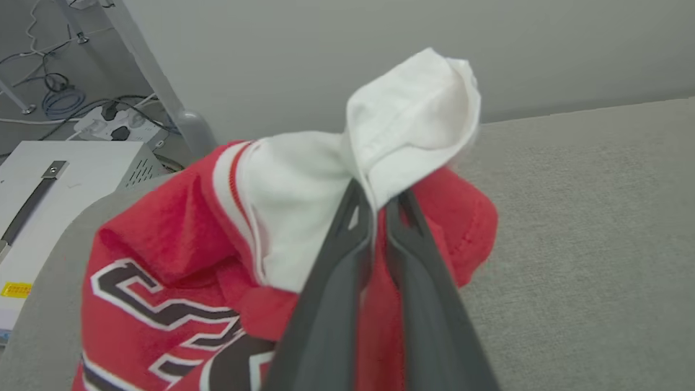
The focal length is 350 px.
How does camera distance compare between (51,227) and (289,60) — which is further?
(51,227)

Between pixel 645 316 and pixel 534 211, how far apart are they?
9.8 cm

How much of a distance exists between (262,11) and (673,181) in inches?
18.59

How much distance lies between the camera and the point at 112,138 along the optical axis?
877 millimetres

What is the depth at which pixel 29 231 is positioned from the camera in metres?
0.557

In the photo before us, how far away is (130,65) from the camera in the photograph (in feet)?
3.620

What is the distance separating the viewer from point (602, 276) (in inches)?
9.46

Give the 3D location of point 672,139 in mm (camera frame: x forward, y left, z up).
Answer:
(314, -315, 53)

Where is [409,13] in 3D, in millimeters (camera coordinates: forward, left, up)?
(440, -81, 241)

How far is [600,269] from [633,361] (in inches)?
2.34

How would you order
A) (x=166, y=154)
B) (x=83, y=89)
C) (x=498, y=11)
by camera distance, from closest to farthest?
(x=498, y=11) → (x=166, y=154) → (x=83, y=89)

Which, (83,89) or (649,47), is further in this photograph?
(83,89)

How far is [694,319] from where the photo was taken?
0.218 meters

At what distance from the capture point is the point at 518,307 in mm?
235

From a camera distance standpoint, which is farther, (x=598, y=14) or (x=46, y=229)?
(x=46, y=229)

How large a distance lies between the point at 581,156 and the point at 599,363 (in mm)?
181

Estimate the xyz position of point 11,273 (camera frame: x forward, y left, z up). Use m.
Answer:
(0.519, 0.485, -0.112)

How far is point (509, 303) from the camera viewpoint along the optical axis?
0.778ft

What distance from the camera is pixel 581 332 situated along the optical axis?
0.222 m

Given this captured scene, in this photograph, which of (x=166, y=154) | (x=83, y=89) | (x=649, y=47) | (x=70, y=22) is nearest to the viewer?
(x=649, y=47)

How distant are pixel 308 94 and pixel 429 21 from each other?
21.1 centimetres

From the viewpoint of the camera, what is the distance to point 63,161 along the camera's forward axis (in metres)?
0.635

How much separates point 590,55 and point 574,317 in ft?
1.541
